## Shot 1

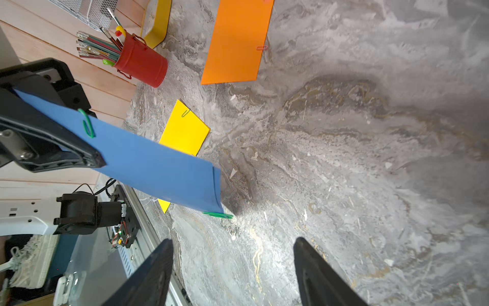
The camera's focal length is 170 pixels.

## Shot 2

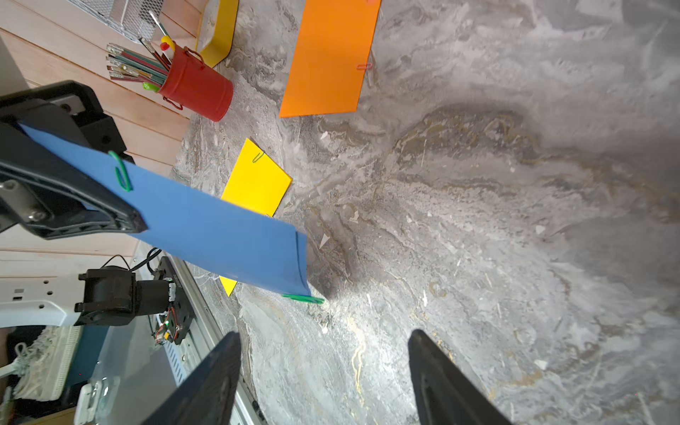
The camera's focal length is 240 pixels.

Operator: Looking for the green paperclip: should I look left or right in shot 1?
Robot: Left
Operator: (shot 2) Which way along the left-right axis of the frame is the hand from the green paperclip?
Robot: Right
